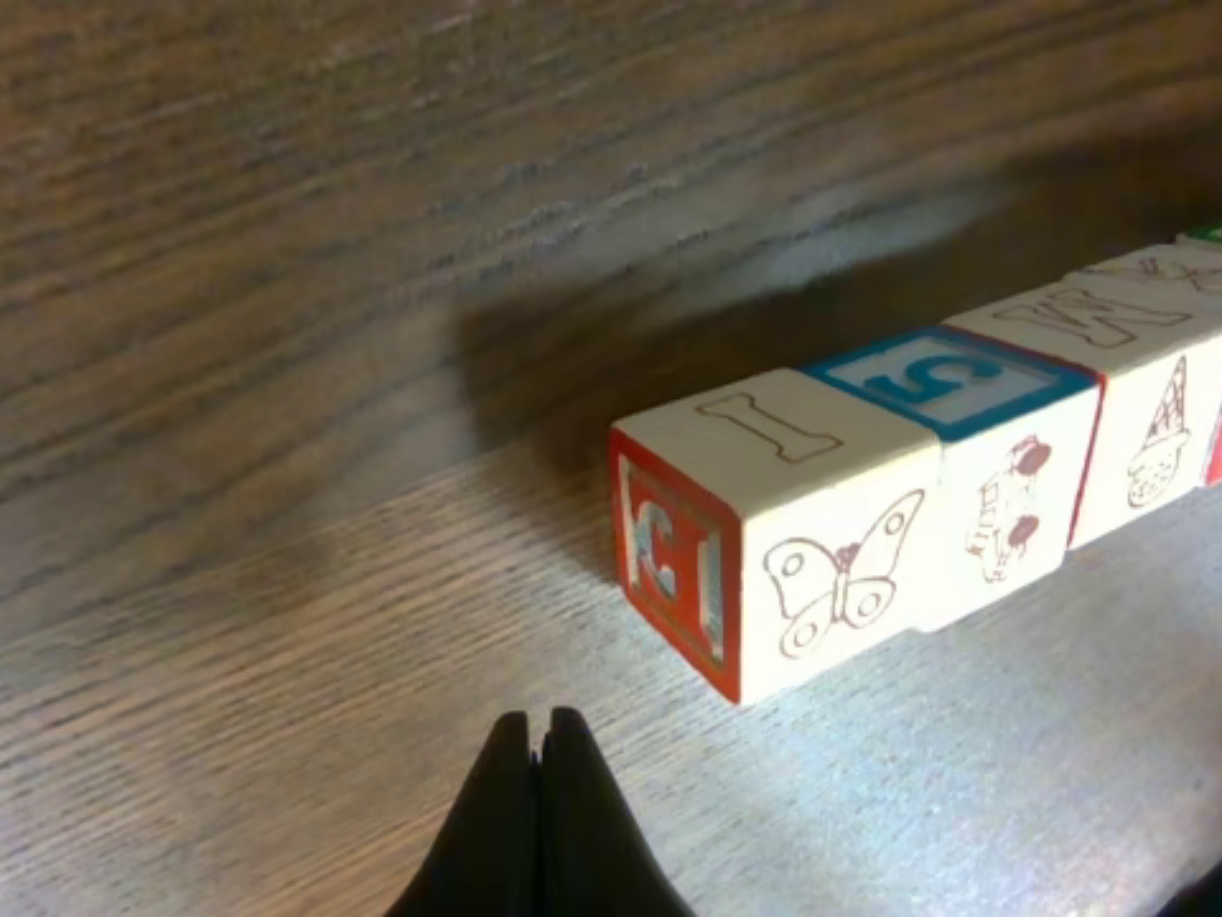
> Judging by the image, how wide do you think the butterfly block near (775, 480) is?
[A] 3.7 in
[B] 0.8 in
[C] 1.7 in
[C] 1.7 in
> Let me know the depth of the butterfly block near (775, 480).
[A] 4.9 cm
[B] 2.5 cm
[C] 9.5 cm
[C] 9.5 cm
